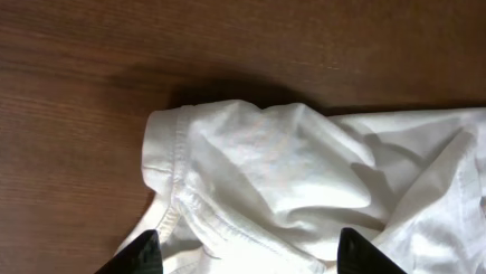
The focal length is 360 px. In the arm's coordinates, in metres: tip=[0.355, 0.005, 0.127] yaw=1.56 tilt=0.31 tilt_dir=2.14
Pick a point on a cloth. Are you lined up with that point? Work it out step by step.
Cloth: at (464, 187)
Where the gripper would land: (196, 123)
Error right in the image ≈ 0.202 m
Error up in the image ≈ -0.067 m
Image right, in the arm's axes = (cos(yaw), sin(yaw)) = (cos(1.56), sin(1.56)) = (0.011, 1.000)
Image up, in the arm's axes = (-sin(yaw), cos(yaw)) = (-1.000, 0.011)
Move = error right × image right + error up × image up = 0.202 × (0.011, 1.000) + (-0.067) × (-1.000, 0.011) = (0.069, 0.201) m
Target = tip + move = (0.355, 0.005) + (0.069, 0.201) = (0.424, 0.206) m
Length of the move = √(0.069² + 0.201²) = 0.213 m
Lined up (within 0.02 m)? 0.213 ≥ 0.02, so no
